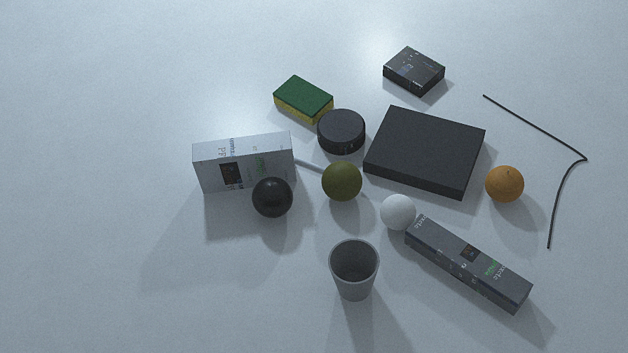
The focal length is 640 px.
[INFO] the box @ 425,152 camera depth: 106.0cm.
[INFO] d(the box @ 425,152, pixel 207,155): 35.8cm.
[INFO] depth excess of pixel 280,94 over the ball @ 272,197: 17.6cm.
[INFO] the pen @ 309,164 camera range: 108.9cm.
[INFO] pixel 444,263 vs pixel 295,75 nearer: Pixel 444,263.
[INFO] pixel 308,107 observed depth: 114.0cm.
[INFO] pixel 207,155 distance to camera: 101.0cm.
[INFO] pixel 579,283 z-depth: 93.5cm.
